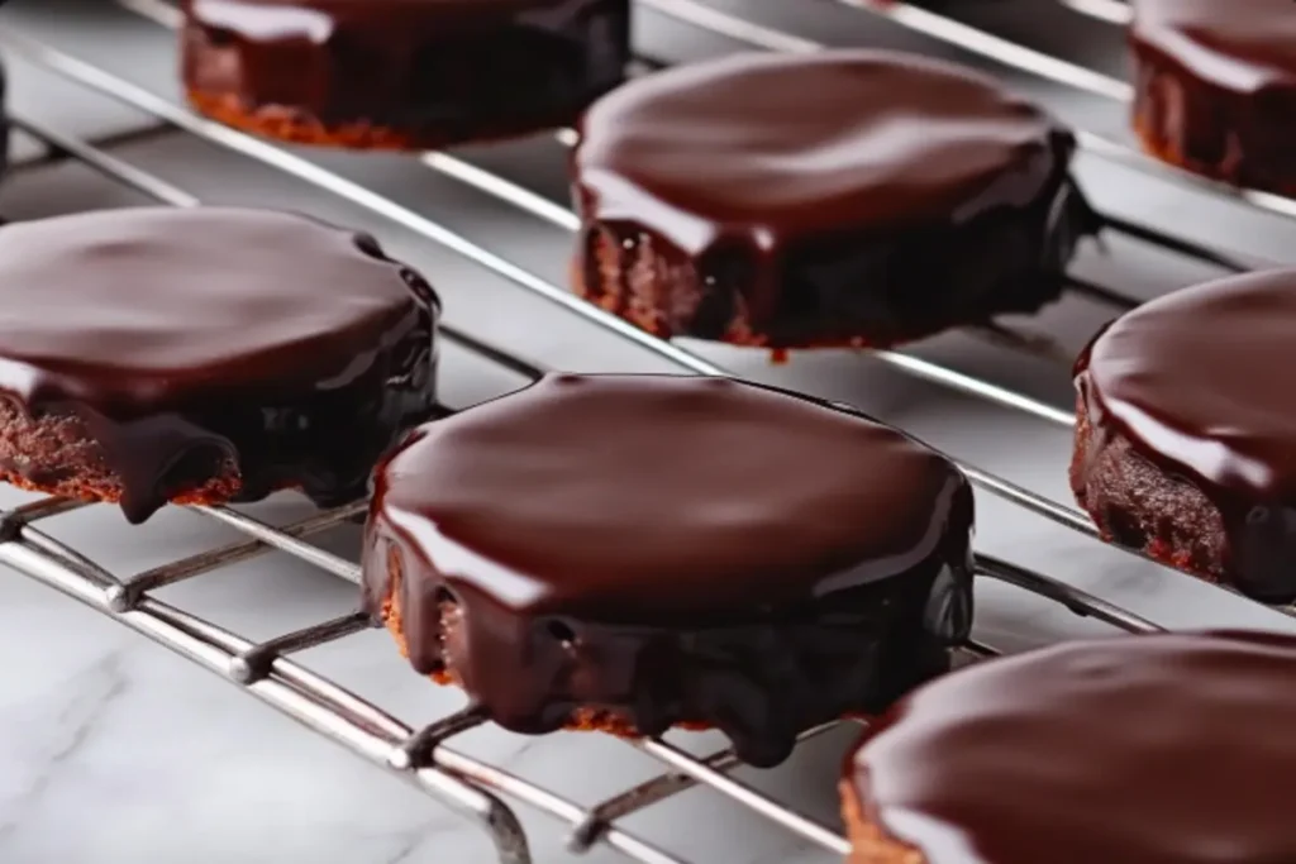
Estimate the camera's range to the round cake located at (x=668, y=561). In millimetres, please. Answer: About 396 millimetres.
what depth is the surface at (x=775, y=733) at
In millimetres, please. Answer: 396 millimetres from the camera.
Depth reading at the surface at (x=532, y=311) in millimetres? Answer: 529 millimetres.
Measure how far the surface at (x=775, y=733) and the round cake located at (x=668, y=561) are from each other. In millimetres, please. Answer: About 21 millimetres, straight-line.
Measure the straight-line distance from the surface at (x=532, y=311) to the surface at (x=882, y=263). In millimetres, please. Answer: That's roughly 67 millimetres.
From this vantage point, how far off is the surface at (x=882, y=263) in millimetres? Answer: It's about 480 millimetres away.
